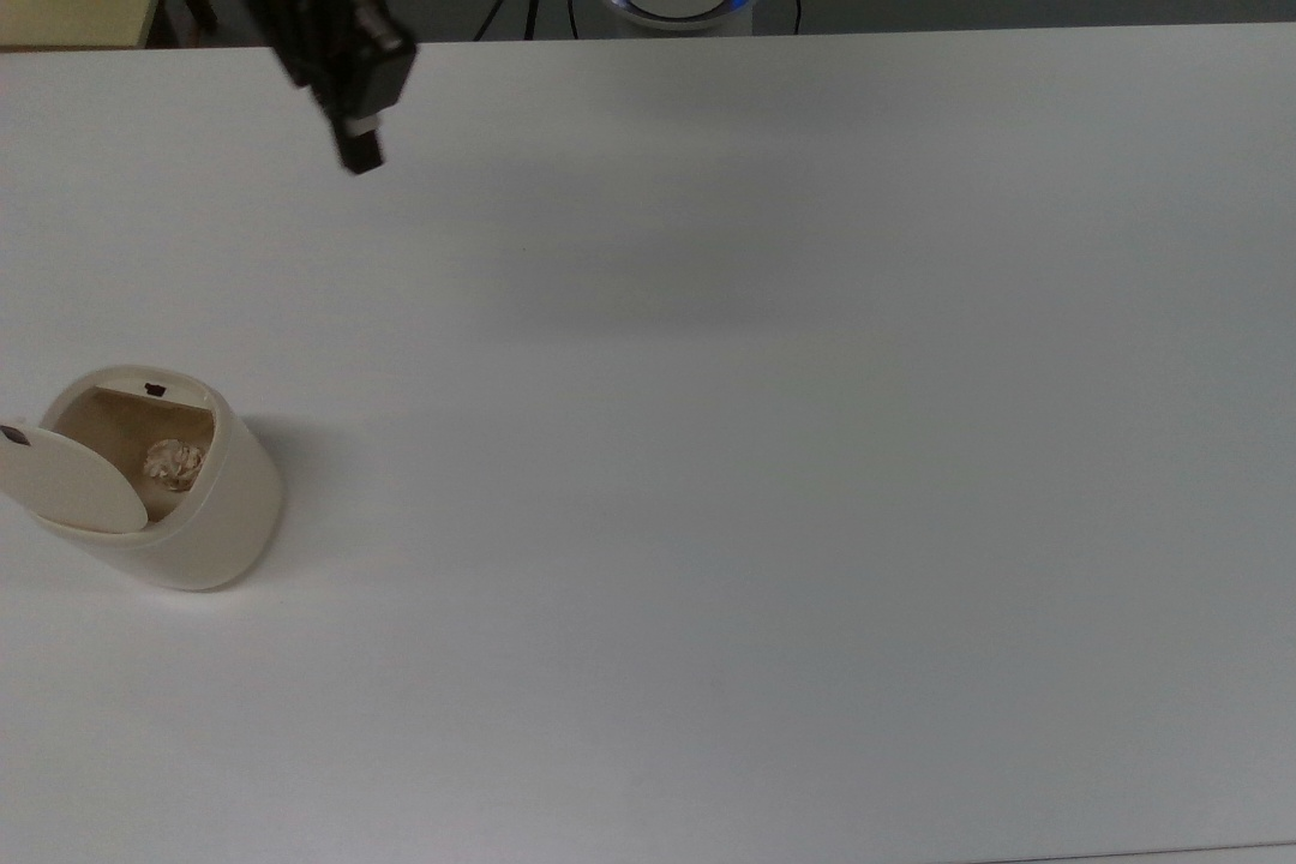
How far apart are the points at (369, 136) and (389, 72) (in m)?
0.066
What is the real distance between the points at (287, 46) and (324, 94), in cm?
2.9
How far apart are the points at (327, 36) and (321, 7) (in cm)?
1.5
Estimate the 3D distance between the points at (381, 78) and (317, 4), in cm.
4.6
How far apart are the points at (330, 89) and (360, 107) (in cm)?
2.7
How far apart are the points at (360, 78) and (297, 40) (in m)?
0.051
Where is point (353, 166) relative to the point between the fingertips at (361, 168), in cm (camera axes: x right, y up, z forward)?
0.0, -0.2, -1.2
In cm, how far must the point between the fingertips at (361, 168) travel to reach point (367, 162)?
1.7
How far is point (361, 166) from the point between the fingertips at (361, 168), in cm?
1.8
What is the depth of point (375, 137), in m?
0.599
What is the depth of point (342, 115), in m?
0.578
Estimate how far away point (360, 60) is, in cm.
53.1
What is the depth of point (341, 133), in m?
0.590
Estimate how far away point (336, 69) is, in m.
0.559
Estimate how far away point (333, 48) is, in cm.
54.7
